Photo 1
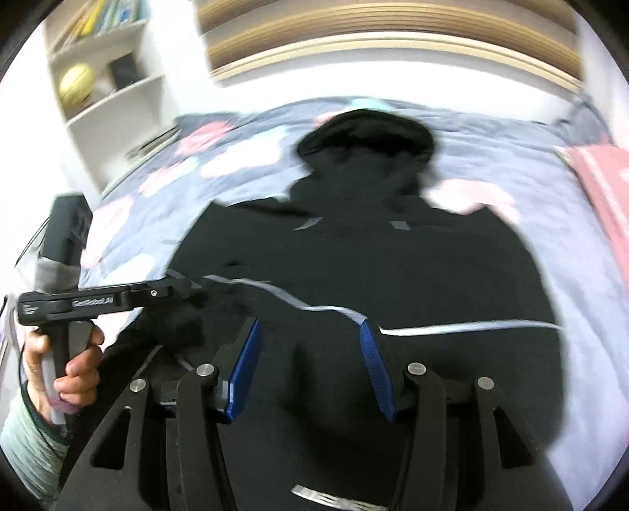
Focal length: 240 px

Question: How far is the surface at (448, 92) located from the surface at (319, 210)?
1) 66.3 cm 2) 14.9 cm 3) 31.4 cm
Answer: 1

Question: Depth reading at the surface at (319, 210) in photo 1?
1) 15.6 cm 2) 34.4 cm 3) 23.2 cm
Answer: 2

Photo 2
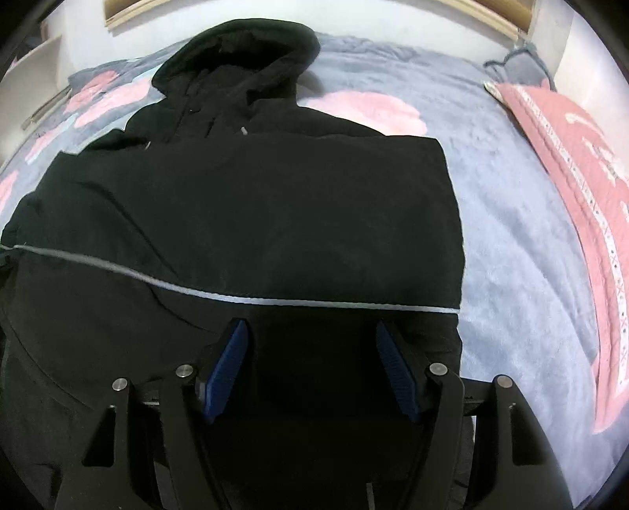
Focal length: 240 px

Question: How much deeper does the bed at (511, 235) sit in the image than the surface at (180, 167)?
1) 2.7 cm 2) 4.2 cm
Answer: 2

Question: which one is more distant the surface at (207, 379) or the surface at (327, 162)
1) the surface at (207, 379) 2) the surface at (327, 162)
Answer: 2

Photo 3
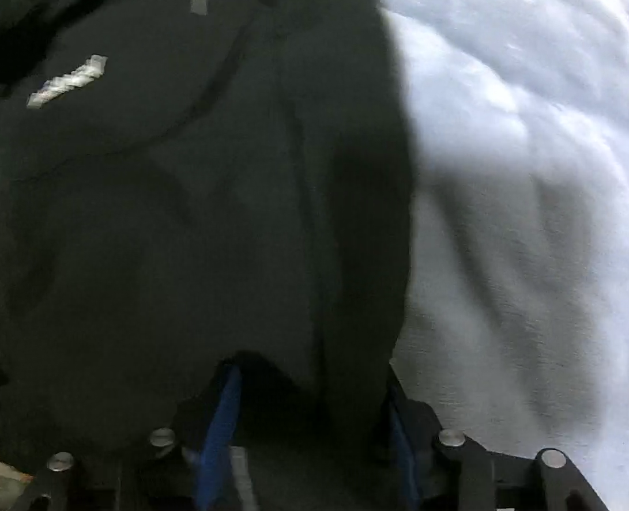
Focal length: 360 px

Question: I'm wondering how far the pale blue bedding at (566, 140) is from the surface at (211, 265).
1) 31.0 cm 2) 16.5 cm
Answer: 2

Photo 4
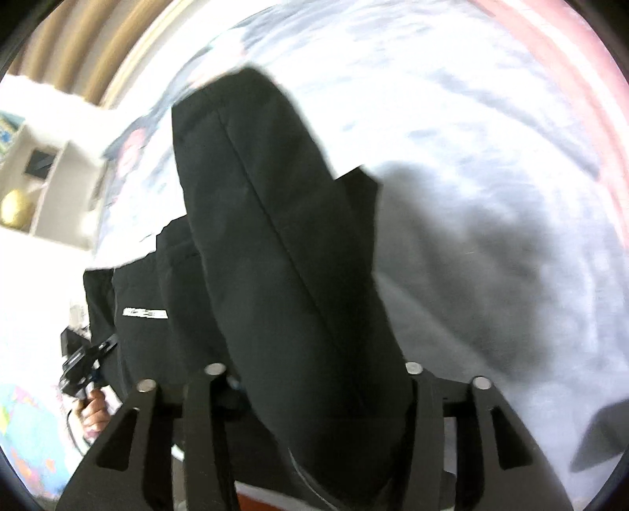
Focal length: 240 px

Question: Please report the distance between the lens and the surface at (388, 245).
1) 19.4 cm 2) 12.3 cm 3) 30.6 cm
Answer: 1

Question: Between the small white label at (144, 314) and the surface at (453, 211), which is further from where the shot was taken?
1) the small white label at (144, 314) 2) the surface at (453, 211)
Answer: 1

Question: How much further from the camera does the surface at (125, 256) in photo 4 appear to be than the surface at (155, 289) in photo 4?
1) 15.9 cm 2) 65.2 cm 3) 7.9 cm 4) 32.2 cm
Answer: 4

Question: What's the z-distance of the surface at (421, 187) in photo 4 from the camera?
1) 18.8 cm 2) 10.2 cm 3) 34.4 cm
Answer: 1

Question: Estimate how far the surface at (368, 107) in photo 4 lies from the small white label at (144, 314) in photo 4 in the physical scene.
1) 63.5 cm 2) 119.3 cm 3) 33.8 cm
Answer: 3

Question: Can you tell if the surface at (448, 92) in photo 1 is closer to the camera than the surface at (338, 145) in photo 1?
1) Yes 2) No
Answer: 2

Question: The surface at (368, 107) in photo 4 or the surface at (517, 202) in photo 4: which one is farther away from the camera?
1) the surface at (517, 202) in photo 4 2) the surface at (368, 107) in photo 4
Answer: 2

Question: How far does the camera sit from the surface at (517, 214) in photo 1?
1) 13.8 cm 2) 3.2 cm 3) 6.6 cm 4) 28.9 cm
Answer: 4

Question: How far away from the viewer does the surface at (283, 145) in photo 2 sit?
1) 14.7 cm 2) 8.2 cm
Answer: 1

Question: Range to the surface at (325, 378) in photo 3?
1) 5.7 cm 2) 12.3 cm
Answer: 2

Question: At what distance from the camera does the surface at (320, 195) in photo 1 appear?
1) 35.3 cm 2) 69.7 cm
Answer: 1

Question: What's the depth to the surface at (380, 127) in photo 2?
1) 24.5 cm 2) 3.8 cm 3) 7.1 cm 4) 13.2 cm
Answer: 1

